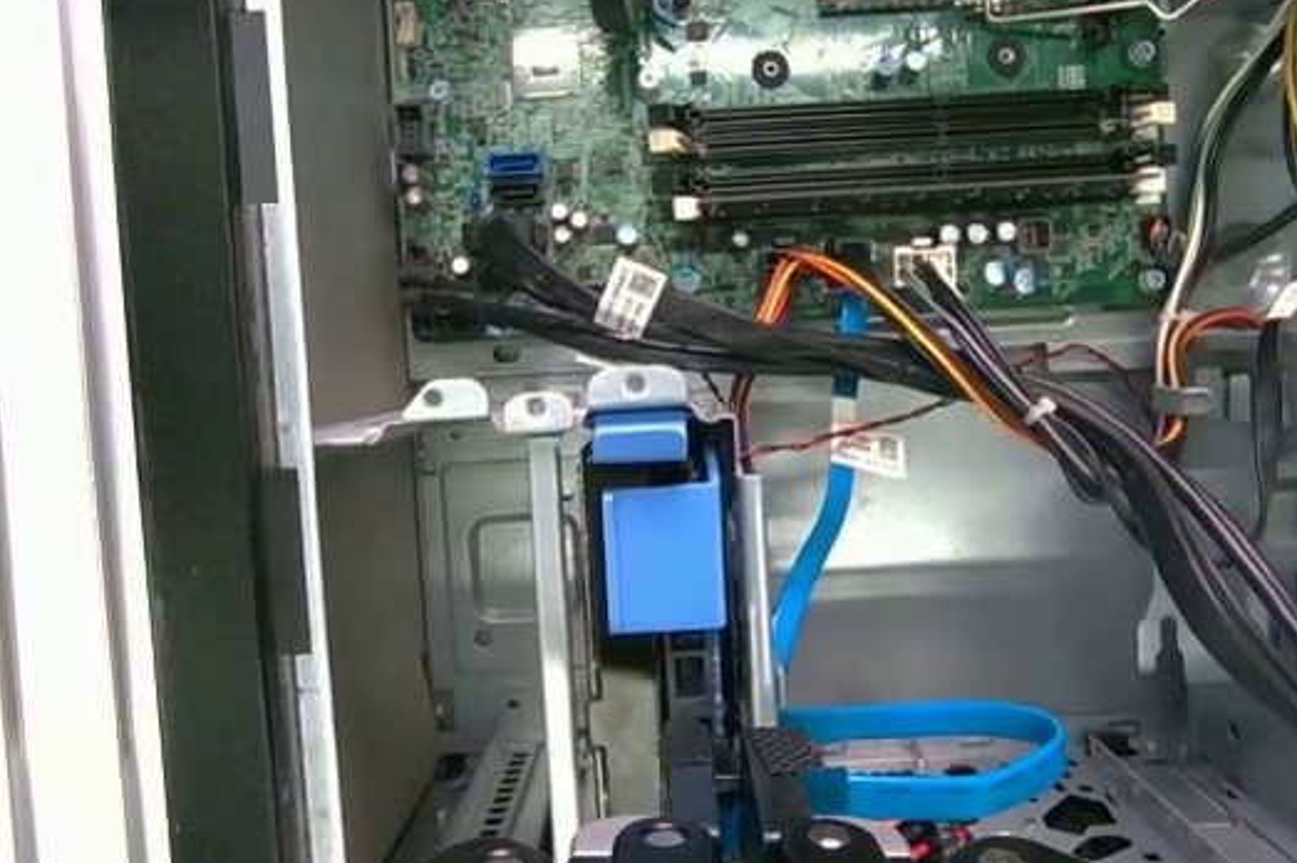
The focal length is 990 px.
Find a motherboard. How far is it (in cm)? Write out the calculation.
Pixel: (698, 40)
Edge pixels: (393, 52), (1161, 52)
Size in pixels = 1161 − 393 = 768 px
Physical size ≈ 24.4 cm
Distance from the camera = focal length × physical size / size in pixels = 990 × 24.4 / 768 = 31.5 cm
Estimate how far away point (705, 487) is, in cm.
17.6
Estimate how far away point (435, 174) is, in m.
0.313
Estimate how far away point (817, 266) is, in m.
0.279
